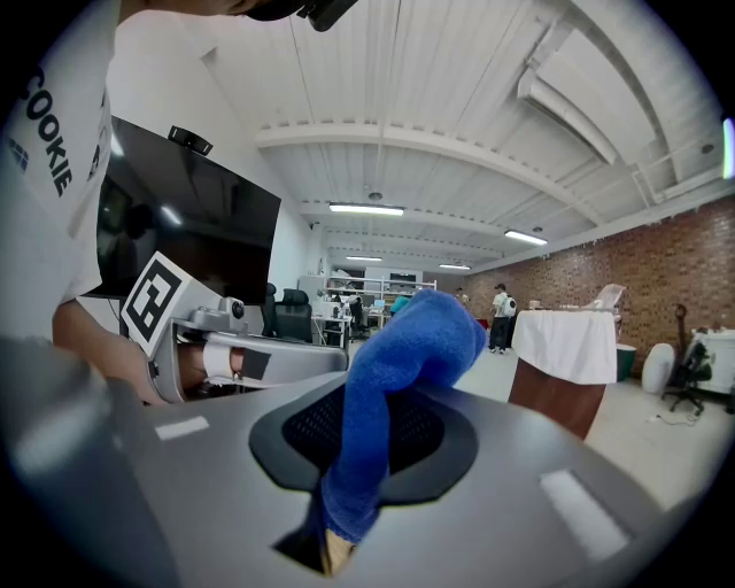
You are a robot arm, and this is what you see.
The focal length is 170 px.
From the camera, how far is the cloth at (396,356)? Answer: Estimated at 0.08 meters.
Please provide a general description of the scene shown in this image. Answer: The wide-angle view shows a spacious indoor workspace with a white ceiling, strip lights and a brick wall on the right. A blue, fuzzy fabric item is held up in the foreground, while a person in a white shirt stands at the left beside a large dark screen. Office chairs, desks and a table draped with a white cloth are visible farther back.
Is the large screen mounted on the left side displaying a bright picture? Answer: No, it is dark.
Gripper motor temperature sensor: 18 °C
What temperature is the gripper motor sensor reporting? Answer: The gripper motor temperature sensor is reporting 18 °C.
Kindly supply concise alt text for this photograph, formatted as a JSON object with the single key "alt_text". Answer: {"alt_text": "Fisheye view from a gripper holding a blue fuzzy fabric item in a large workspace"}
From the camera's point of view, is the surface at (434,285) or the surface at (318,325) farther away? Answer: It's the surface at (434,285).
